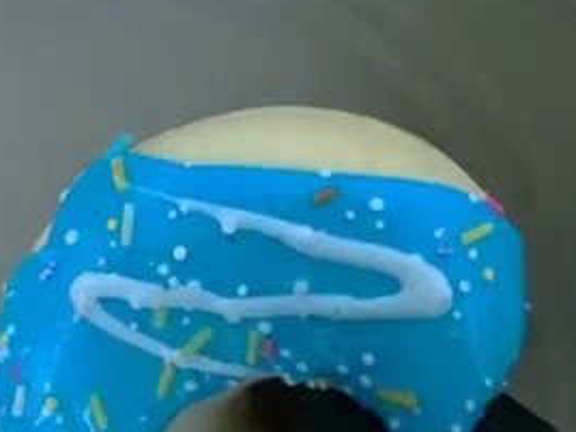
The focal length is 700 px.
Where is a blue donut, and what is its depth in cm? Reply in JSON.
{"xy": [256, 329], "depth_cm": 8.0}
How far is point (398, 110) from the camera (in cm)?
10.7
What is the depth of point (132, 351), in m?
0.082
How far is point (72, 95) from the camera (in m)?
0.107
